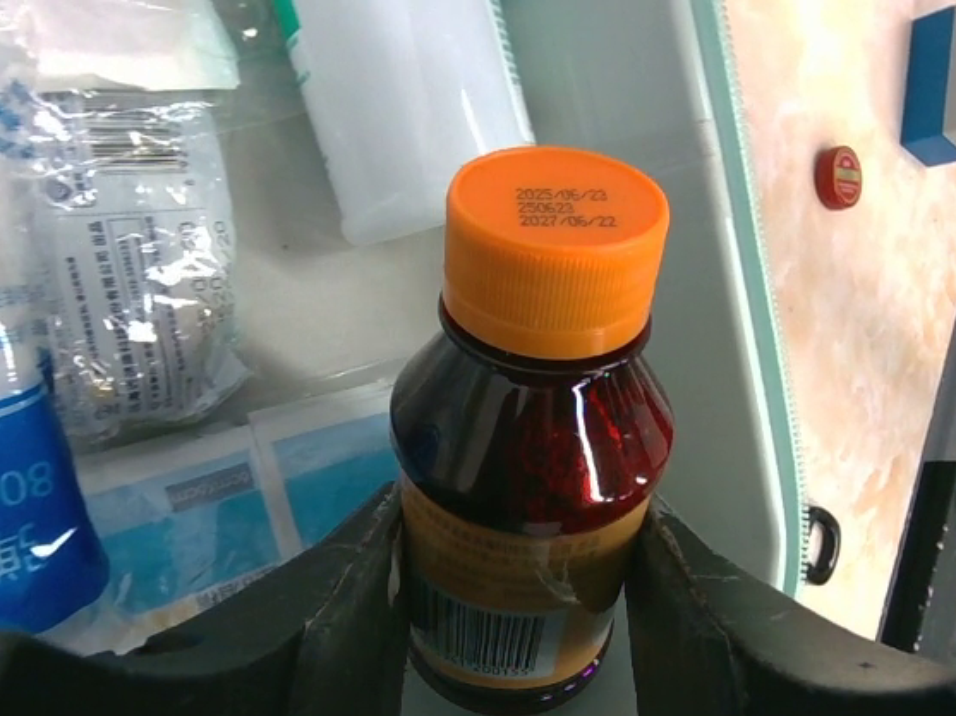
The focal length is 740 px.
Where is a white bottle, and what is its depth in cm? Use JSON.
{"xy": [400, 60], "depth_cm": 13.3}
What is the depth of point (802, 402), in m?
0.309
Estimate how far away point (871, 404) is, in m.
0.346
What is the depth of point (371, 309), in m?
0.175
